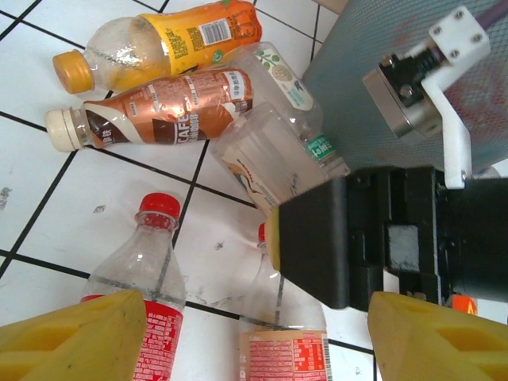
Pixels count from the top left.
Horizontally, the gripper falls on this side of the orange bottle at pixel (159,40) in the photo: right
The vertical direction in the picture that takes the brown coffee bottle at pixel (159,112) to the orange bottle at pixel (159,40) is up.
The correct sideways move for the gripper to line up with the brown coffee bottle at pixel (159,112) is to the left.
